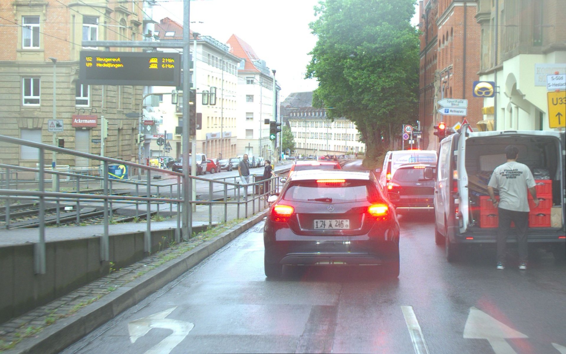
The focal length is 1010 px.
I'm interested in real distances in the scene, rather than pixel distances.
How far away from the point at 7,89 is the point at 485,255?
5522 cm

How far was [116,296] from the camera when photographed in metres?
10.6

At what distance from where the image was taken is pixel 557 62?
3152cm

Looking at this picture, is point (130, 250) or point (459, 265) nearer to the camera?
point (130, 250)

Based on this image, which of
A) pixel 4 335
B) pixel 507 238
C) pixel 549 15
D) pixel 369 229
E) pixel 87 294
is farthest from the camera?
pixel 549 15

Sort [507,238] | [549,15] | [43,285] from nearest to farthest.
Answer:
[43,285]
[507,238]
[549,15]

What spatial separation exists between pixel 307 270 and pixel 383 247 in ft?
3.26

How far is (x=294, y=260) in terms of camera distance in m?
12.6

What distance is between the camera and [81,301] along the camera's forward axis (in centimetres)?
1041

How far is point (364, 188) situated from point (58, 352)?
5560 millimetres

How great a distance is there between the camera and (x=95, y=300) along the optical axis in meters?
10.4

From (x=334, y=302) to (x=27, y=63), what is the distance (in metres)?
56.0

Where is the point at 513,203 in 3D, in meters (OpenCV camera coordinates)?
(3.25, 0.42, 14.13)

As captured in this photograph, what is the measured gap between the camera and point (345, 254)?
12420 mm

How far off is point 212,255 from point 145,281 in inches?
152

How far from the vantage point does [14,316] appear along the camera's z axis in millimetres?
8486

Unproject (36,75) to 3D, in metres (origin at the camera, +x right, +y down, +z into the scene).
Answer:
(-15.74, -6.23, 65.10)

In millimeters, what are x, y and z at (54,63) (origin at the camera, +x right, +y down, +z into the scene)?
(-14553, -6974, 64807)

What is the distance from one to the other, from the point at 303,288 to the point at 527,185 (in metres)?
3.72

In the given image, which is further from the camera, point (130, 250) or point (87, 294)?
point (130, 250)

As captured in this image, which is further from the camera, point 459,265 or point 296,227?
point 459,265

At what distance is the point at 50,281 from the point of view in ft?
30.2

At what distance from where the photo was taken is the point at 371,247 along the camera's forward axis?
490 inches
